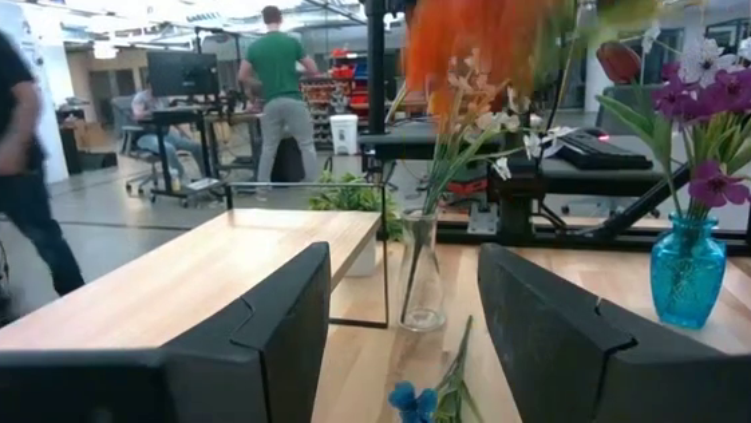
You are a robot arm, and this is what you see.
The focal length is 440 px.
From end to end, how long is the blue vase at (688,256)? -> 129 millimeters
